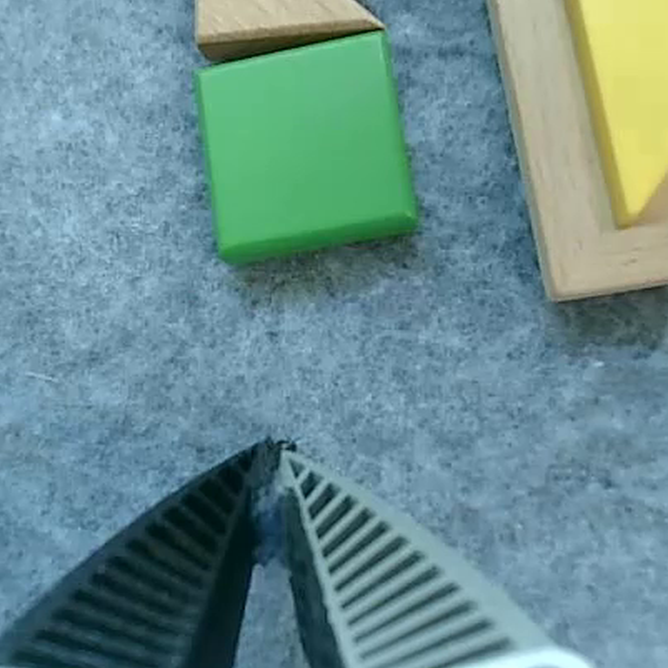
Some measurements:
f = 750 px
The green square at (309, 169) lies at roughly 12.8 centimetres from the camera.
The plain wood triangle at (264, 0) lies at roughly 13.2 centimetres from the camera.
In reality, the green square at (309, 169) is 3.4 centimetres wide.
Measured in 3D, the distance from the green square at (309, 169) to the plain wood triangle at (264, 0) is 3.1 centimetres.
